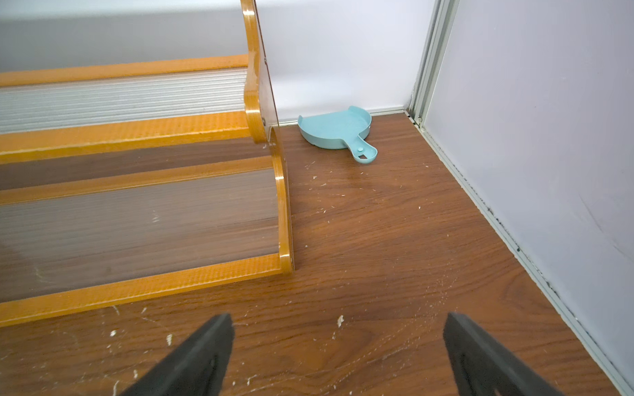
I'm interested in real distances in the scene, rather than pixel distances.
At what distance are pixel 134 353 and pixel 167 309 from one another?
4.0cm

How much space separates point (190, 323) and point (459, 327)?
0.253 m

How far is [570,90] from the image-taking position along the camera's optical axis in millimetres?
238

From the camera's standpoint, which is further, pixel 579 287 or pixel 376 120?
pixel 376 120

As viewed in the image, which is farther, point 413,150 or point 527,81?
point 413,150

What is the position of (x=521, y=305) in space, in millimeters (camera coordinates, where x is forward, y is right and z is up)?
(237, 220, -108)

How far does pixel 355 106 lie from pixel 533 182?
347 millimetres

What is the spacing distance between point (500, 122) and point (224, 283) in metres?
0.433

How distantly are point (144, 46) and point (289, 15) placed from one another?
9.60 inches

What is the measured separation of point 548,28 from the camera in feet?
0.829

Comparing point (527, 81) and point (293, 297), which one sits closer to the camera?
point (293, 297)

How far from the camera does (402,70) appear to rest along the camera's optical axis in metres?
0.483

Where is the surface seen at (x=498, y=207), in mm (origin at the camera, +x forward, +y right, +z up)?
(346, 284, -14)

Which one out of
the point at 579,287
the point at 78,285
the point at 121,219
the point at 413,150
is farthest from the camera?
the point at 413,150

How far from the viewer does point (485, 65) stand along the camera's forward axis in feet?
1.144

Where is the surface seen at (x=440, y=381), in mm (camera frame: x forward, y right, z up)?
(199, 110, -152)

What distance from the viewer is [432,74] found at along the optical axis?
466mm

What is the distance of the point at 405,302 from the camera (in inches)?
9.66

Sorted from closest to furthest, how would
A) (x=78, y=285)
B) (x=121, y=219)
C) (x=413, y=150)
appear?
(x=78, y=285)
(x=121, y=219)
(x=413, y=150)

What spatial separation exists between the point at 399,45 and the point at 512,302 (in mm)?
445

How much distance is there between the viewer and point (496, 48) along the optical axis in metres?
0.327

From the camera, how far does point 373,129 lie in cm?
48.6

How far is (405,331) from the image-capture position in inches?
8.90
